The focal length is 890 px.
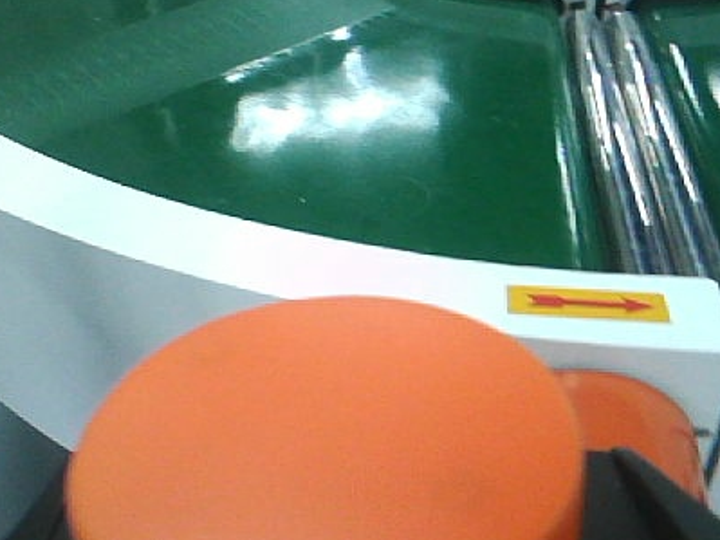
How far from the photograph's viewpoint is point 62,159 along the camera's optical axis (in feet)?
2.17

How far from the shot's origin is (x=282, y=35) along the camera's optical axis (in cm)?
83.8

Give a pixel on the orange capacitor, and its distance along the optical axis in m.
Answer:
(325, 486), 0.077 m

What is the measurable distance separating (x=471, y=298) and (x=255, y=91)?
357mm

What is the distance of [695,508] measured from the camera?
0.323ft

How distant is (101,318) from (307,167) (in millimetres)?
192

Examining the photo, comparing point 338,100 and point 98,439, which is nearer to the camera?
point 98,439

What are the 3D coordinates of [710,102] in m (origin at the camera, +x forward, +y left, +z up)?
(0.725, -0.281, 0.135)

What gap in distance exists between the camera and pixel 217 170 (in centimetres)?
64.8

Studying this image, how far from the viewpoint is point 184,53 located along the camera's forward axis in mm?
810

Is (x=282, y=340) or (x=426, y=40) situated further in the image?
(x=426, y=40)

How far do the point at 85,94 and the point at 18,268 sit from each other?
0.23 m

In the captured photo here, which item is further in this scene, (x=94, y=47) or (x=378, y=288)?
(x=94, y=47)

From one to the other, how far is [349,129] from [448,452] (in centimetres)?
62.9

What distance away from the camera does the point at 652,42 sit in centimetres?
81.5

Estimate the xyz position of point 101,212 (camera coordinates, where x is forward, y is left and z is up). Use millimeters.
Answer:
(535, 154, 35)

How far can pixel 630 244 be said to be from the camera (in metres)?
0.58

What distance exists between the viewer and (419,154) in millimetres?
664
